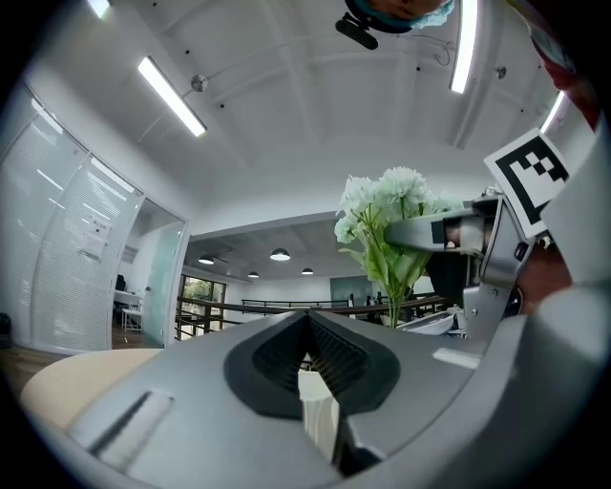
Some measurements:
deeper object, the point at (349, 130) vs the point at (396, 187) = the point at (349, 130)
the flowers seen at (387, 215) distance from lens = 0.5 ft
